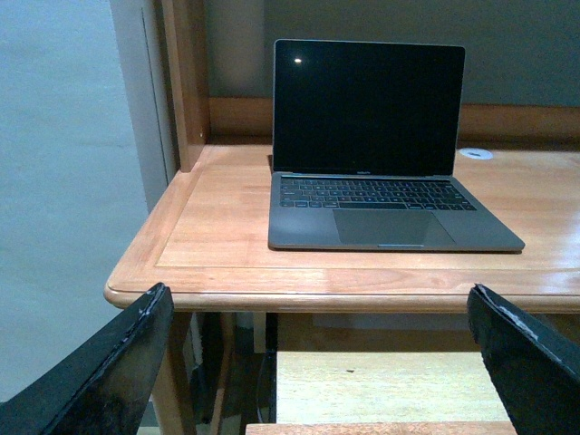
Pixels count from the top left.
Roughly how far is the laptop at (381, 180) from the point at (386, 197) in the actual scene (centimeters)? Just about 5.5 cm.
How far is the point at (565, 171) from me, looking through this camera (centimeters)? Close to 63.5 cm.
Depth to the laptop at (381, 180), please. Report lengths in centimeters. Depth: 55.5 cm.
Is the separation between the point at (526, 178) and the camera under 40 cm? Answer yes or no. no
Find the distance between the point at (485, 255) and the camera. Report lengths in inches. Roughly 15.5 in.
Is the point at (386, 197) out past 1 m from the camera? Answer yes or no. no
